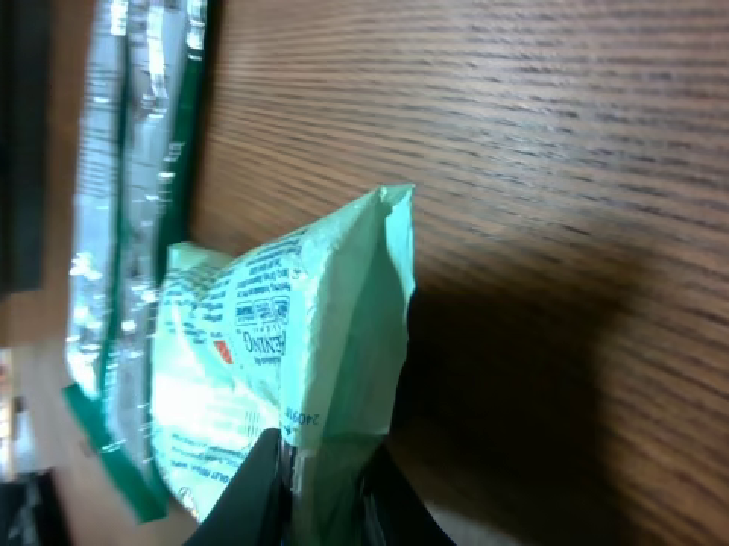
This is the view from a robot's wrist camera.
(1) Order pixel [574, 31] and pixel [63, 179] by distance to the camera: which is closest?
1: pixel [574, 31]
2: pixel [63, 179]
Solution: 1
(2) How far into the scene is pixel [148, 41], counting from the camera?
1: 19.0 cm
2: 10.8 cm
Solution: 1
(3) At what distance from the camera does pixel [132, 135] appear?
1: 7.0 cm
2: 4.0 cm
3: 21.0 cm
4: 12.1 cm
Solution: 3
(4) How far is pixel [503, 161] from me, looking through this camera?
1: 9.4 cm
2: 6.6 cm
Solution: 1
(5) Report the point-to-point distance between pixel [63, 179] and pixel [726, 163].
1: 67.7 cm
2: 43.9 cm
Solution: 2
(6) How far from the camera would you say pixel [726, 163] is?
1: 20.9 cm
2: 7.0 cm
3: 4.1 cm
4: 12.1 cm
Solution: 2
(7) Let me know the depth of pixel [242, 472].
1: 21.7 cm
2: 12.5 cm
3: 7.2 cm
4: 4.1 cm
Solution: 3
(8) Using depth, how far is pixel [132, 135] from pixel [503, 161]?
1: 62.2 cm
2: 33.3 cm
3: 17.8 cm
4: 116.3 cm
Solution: 3
